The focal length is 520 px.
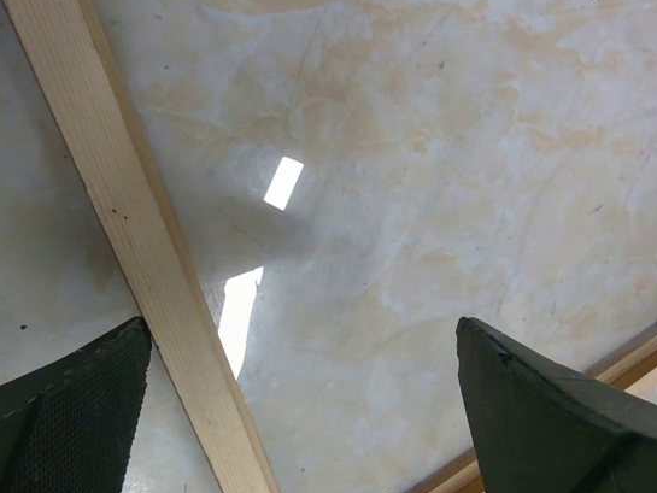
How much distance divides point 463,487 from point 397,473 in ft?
0.143

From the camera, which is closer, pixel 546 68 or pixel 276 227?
pixel 276 227

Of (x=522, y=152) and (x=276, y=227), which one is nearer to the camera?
(x=276, y=227)

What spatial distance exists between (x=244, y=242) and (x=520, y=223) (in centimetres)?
12.9

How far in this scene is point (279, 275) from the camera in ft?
0.590

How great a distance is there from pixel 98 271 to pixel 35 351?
1.15 inches

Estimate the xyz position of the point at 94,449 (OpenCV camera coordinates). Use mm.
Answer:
(-48, 42, 103)

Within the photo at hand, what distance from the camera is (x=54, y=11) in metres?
0.114

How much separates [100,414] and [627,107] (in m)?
0.253

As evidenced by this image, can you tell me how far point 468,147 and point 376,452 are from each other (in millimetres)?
136

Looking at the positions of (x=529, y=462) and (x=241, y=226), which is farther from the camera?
(x=241, y=226)

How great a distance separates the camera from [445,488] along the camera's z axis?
259mm

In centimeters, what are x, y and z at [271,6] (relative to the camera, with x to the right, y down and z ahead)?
(-1.7, -7.0, 15.3)

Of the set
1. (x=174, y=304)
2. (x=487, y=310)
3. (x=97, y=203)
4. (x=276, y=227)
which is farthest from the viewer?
(x=487, y=310)

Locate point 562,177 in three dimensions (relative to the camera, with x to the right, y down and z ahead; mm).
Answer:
(104, -31, 238)

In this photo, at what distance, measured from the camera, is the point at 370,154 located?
184mm

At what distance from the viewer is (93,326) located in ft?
0.501

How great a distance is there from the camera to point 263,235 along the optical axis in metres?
0.172

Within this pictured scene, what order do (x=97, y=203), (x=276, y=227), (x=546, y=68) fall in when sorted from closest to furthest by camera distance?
(x=97, y=203), (x=276, y=227), (x=546, y=68)

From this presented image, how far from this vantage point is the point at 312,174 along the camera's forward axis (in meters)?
0.175

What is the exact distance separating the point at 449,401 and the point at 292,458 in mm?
81

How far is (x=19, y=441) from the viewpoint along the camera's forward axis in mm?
76

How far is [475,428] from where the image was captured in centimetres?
13.4
